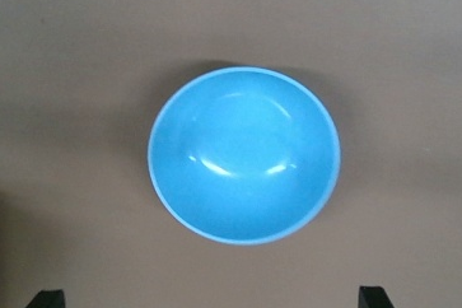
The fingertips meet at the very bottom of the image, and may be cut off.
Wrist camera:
<question>What's the left-right and up-down distance between where the gripper is pointing and the blue bowl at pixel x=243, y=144?</question>
<answer>right 0.8 centimetres / up 1.5 centimetres</answer>
<question>What's the approach distance from the fingertips to the blue bowl?</question>
<answer>23.4 centimetres</answer>
